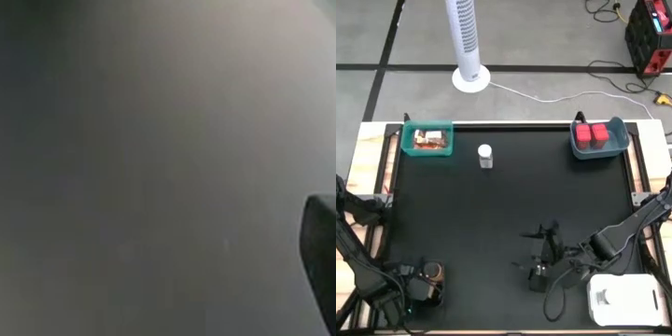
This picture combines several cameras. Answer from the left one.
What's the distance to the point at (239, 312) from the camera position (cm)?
33.7 cm
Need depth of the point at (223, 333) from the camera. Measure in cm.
32.7 cm
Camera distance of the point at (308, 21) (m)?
0.501 m
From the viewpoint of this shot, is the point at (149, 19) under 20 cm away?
no
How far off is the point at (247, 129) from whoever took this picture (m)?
0.417 m
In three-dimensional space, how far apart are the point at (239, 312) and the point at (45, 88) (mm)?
171 mm
